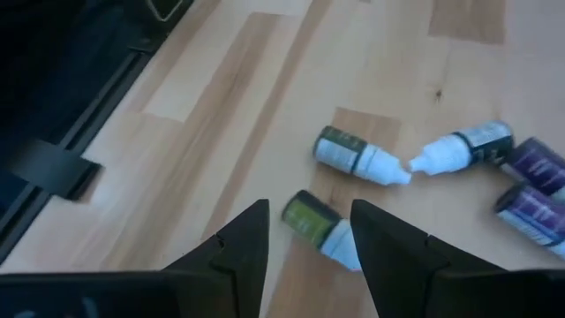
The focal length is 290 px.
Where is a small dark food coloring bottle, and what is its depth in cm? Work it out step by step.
Position in the image: (316, 222)
Opposite edges: (316, 248), (339, 214)
Size in the image = sqrt((339 - 316)^2 + (248 - 214)^2) = 41 px
True size ≈ 1.8 cm
Distance = focal length * true size / size in the image = 290 * 1.8 / 41 = 12.7 cm
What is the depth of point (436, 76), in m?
0.177
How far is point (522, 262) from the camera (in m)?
0.125
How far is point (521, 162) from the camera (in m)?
0.130
